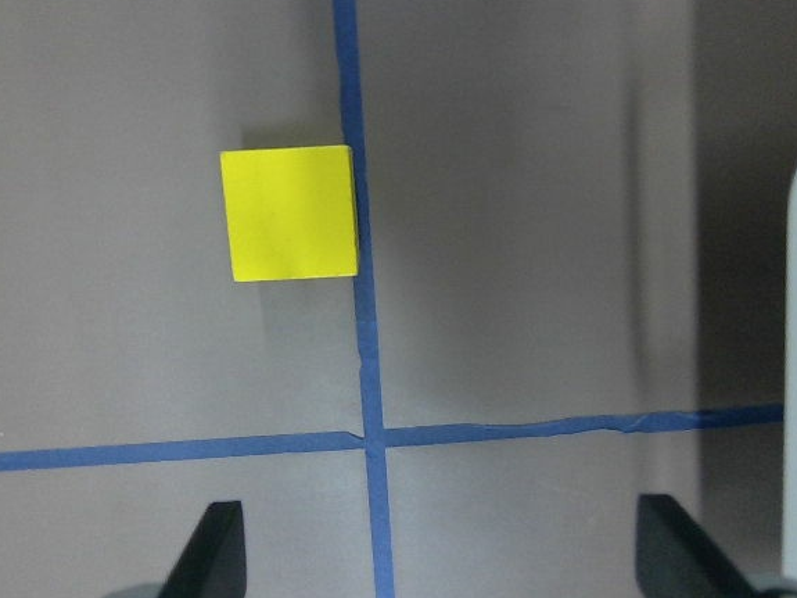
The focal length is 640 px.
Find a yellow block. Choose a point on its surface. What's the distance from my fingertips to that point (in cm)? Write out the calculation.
Where the fingertips would meet: at (436, 512), depth: about 16.0 cm
Yellow block: at (288, 196), depth: about 24.9 cm
Ahead = object depth - fingertip depth = 24.9 - 16.0 = 8.9 cm
Right of the fingertips: about -5.0 cm
Down from the fingertips: about -9.0 cm
Total distance = sqrt(ahead^2 + right^2 + down^2) = sqrt(8.9^2 + (-5.0)^2 + (-9.0)^2) = 13.6 cm
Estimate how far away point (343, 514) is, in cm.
32.8
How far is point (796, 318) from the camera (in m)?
0.169
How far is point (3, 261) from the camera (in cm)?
30.0
